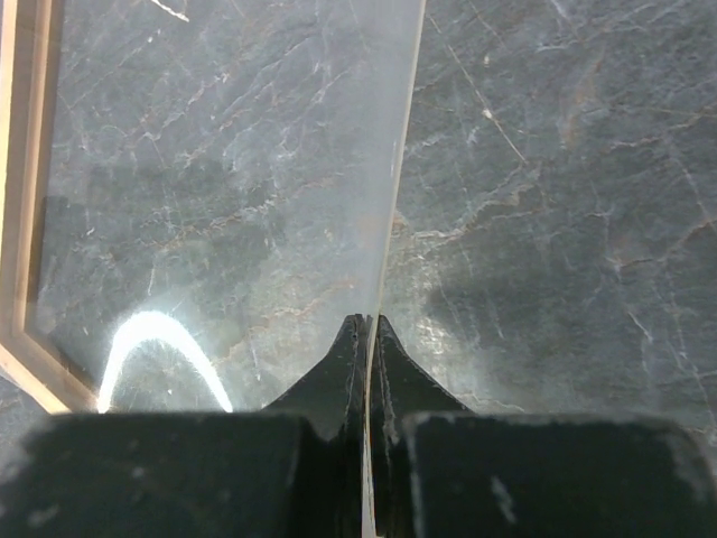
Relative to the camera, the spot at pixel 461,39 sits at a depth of 15 centimetres.
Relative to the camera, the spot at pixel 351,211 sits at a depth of 18 centimetres.
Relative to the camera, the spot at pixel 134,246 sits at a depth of 26 centimetres.
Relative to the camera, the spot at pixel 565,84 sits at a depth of 14 centimetres.
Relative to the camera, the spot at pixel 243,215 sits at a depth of 21 centimetres.
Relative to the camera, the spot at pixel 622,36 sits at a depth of 13 centimetres.
